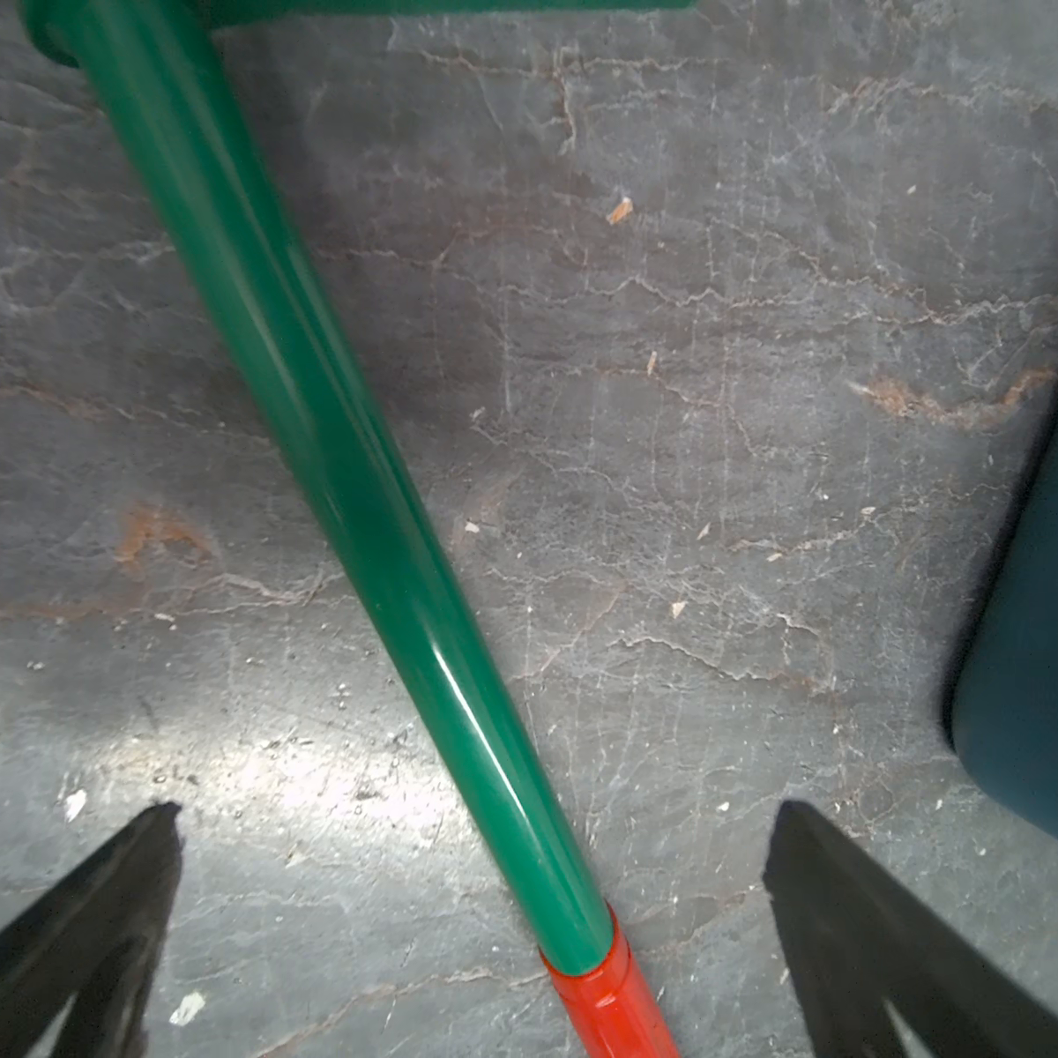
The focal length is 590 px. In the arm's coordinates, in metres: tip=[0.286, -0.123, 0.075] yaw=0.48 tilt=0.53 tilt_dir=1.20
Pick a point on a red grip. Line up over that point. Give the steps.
Red grip: at (617, 1017)
Going straight down, the gripper lands at: (372, 691)
Error right in the image ≈ 0.062 m
Error up in the image ≈ -0.092 m
Image right, in the arm's axes = (cos(yaw), sin(yaw)) = (cos(0.48), sin(0.48)) = (0.887, 0.462)
Image up, in the arm's axes = (-sin(yaw), cos(yaw)) = (-0.462, 0.887)
Move = error right × image right + error up × image up = 0.062 × (0.887, 0.462) + (-0.092) × (-0.462, 0.887) = (0.097, -0.053) m
New position = tip + move = (0.286, -0.123) + (0.097, -0.053) = (0.383, -0.176) m
Distance to move = √(0.097² + (-0.053)²) = 0.111 m
Lined up to begin with (within 0.02 m)? 0.111 ≥ 0.02, so no
